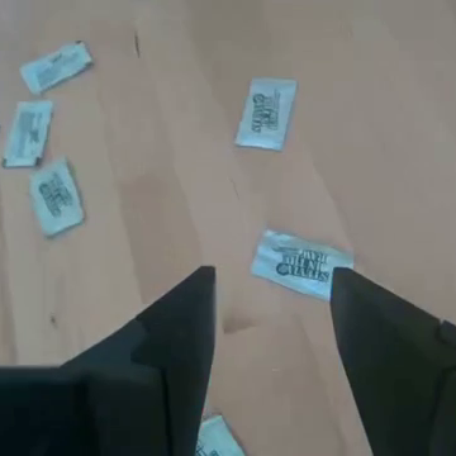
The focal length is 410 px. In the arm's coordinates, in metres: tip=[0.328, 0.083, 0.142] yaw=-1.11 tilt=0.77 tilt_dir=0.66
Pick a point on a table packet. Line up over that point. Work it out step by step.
Table packet: at (295, 261)
Going straight down, the gripper lands at: (297, 353)
Gap right in the picture ≈ 0.003 m
Gap up in the picture ≈ 0.057 m
Picture right, in the arm's axes = (cos(yaw), sin(yaw)) = (cos(-1.11), sin(-1.11)) = (0.445, -0.896)
Picture up, in the arm's axes = (-sin(yaw), cos(yaw)) = (0.896, 0.445)
Move = gap right × picture right + gap up × picture up = 0.003 × (0.445, -0.896) + 0.057 × (0.896, 0.445) = (0.052, 0.023) m
Goal = tip + move = (0.328, 0.083) + (0.052, 0.023) = (0.380, 0.106) m
Distance to move = √(0.052² + 0.023²) = 0.057 m
Lined up before moving (within 0.02 m)? 0.057 ≥ 0.02, so no
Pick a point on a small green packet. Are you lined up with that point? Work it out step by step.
Small green packet: at (56, 198)
Going straight down, the gripper lands at: (297, 353)
Gap right in the picture ≈ -0.173 m
Gap up in the picture ≈ 0.114 m
Picture right, in the arm's axes = (cos(yaw), sin(yaw)) = (cos(-1.11), sin(-1.11)) = (0.445, -0.896)
Picture up, in the arm's axes = (-sin(yaw), cos(yaw)) = (0.896, 0.445)
Move = gap right × picture right + gap up × picture up = -0.173 × (0.445, -0.896) + 0.114 × (0.896, 0.445) = (0.025, 0.206) m
Goal = tip + move = (0.328, 0.083) + (0.025, 0.206) = (0.353, 0.289) m
Distance to move = √(0.025² + 0.206²) = 0.208 m
Lined up (within 0.02 m)? 0.208 ≥ 0.02, so no
